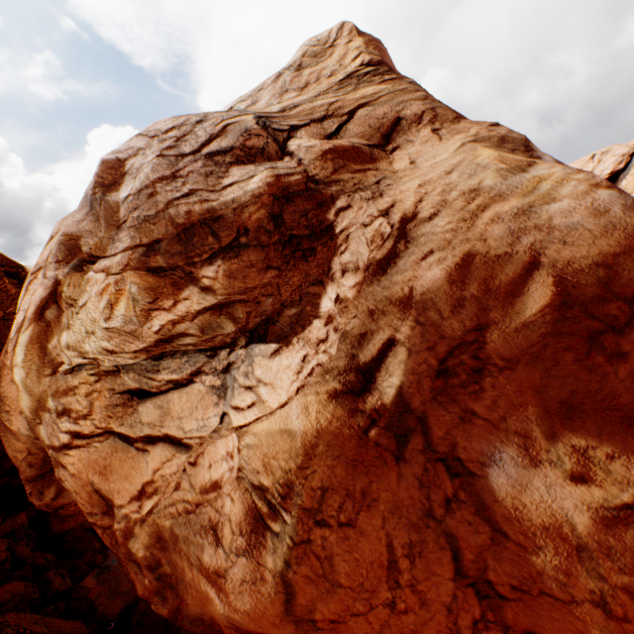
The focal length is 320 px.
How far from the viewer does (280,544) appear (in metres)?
6.72

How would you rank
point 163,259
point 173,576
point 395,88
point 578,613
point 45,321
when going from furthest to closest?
point 395,88 > point 45,321 > point 163,259 > point 173,576 > point 578,613

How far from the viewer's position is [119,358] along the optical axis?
33.4ft

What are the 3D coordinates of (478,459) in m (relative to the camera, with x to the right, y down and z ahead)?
(3.59, 3.15, 7.03)

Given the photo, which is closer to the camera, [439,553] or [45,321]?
[439,553]

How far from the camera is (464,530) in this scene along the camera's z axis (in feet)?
22.0

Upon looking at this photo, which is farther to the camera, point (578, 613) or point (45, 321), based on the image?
point (45, 321)

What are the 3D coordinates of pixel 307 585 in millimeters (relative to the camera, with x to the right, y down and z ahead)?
(-196, 5614, 6617)

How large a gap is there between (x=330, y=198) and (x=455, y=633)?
11027 mm

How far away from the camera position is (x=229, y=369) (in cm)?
901

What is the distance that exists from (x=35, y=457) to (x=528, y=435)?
16.9 m

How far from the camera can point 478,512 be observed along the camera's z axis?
269 inches

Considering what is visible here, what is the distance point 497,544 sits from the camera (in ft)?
21.9

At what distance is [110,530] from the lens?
9438mm

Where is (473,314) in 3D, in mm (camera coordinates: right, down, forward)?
(3578, -57, 7270)

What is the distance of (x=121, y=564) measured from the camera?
1035cm

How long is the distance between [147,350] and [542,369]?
1081 centimetres

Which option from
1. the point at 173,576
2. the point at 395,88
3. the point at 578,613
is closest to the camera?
the point at 578,613

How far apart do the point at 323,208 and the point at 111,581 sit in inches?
1377

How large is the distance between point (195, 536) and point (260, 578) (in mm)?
1992

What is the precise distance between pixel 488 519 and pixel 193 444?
7203mm

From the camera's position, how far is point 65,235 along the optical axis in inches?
502

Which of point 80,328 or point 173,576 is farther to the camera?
point 80,328
